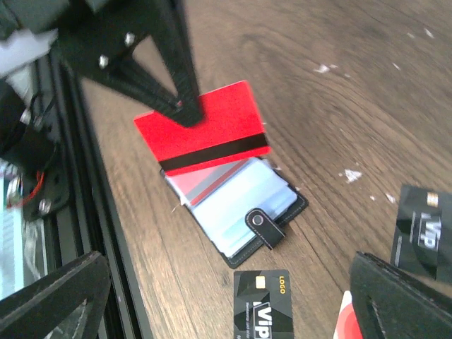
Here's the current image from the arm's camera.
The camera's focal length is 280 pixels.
[request] How far apart are the fingertips and the black VIP card at (261, 308)?
[reply] 187 millimeters
[request] How far apart are the fingertips and the red credit card at (205, 127)?
[reply] 112 millimeters
[request] How far apart are the fingertips and the holder at (236, 205)?
[reply] 194 millimeters
